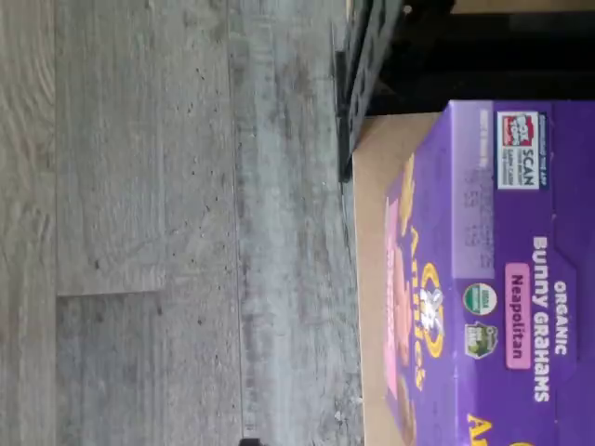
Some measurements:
The purple box at <482, 280> sits 17.3 cm from the camera.
The depth gap between the spot at pixel <368, 171> and the farther spot at pixel <262, 207> is 7.0 cm.
As far as I can tell, the spot at pixel <30, 137> is 45.6 cm from the camera.
